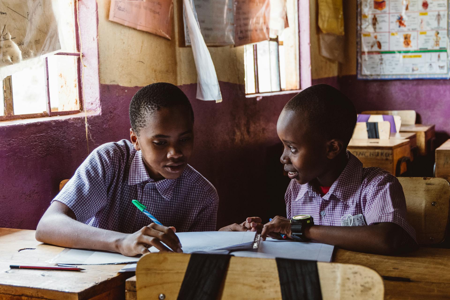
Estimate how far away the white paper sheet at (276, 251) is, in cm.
125.7
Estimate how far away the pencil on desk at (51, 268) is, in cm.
111.7
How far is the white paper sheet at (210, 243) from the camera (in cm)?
132.9
